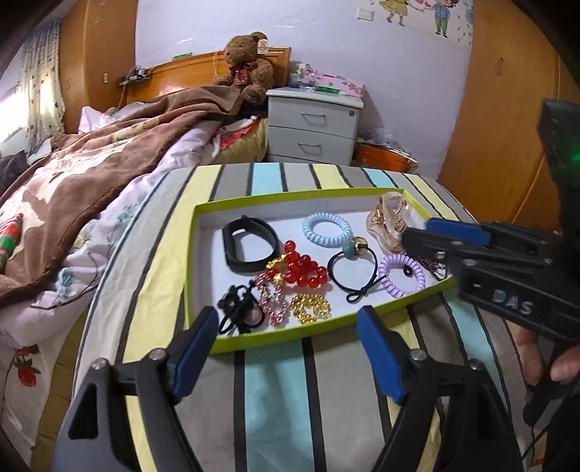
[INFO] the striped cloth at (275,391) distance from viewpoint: 13 centimeters
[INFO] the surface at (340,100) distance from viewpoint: 73 centimeters
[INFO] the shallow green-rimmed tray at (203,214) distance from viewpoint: 23 centimeters
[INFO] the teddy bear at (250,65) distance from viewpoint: 80 centimeters
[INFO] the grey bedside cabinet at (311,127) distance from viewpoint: 84 centimeters
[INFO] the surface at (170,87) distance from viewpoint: 116 centimeters
